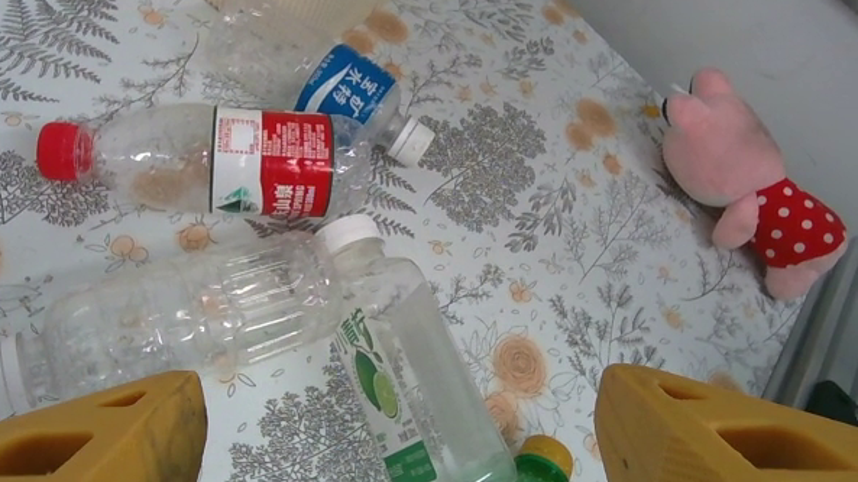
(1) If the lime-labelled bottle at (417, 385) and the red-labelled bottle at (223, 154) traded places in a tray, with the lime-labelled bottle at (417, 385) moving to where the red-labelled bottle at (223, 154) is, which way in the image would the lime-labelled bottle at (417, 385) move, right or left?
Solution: left
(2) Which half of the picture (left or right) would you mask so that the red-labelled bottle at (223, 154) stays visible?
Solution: right
